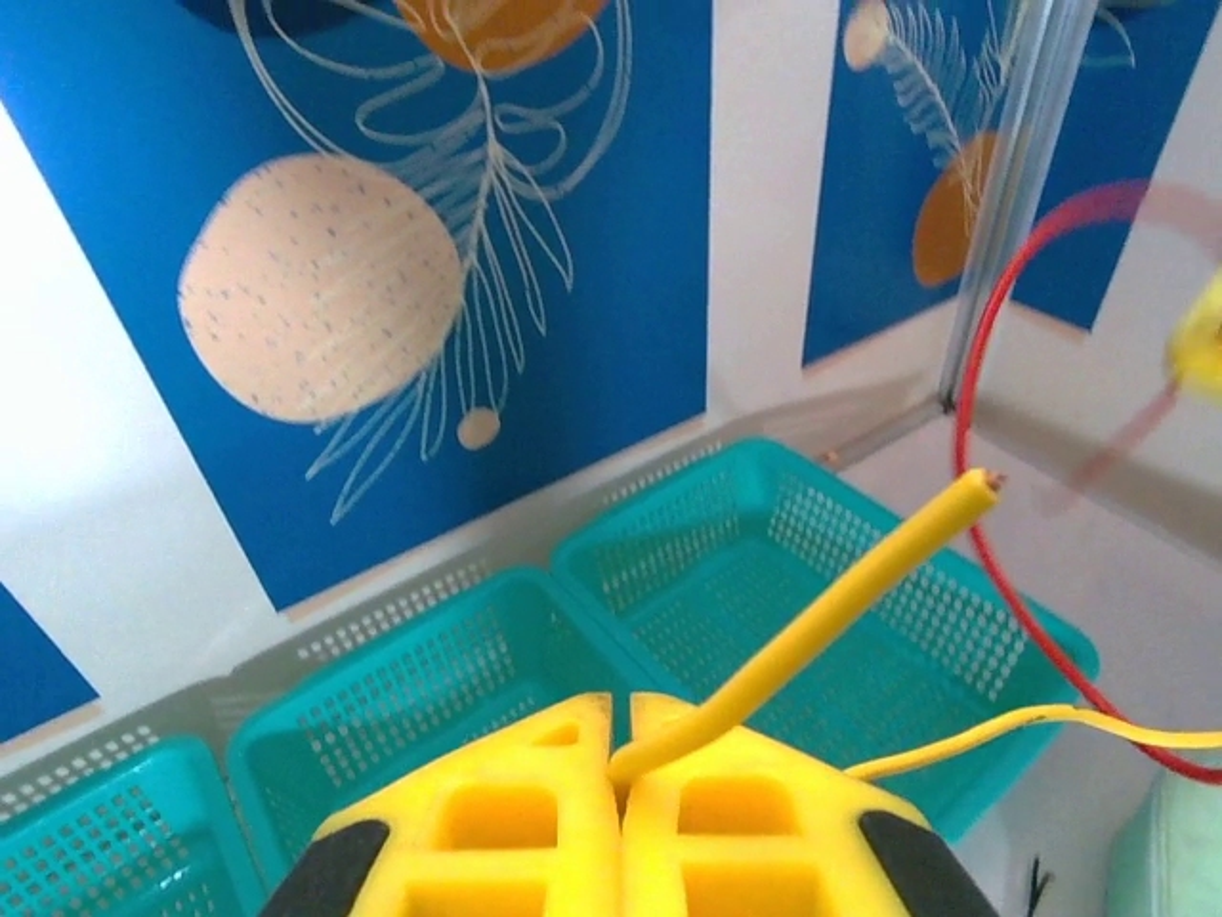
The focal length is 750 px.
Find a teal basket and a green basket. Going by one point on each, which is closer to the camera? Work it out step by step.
Teal basket: pixel (701, 564), depth ≈ 73.9 cm
Green basket: pixel (503, 650), depth ≈ 63.2 cm
Depths: 63.2 < 73.9
Closer to the camera: green basket
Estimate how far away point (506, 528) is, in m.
0.662
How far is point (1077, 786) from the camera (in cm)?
55.5
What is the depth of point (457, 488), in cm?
60.6
